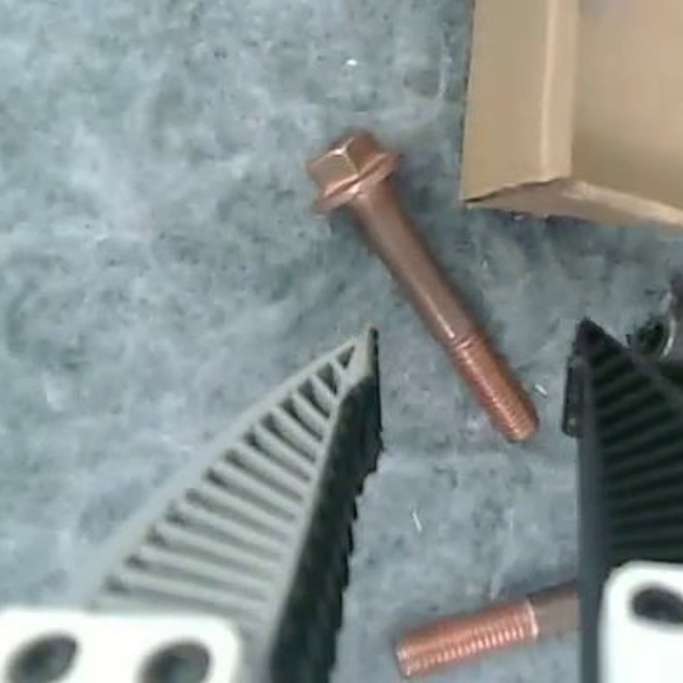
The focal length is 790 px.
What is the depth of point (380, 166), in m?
0.155
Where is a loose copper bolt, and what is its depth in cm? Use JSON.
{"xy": [422, 281], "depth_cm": 16.0}
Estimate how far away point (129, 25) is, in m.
0.151
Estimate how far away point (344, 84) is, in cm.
16.2
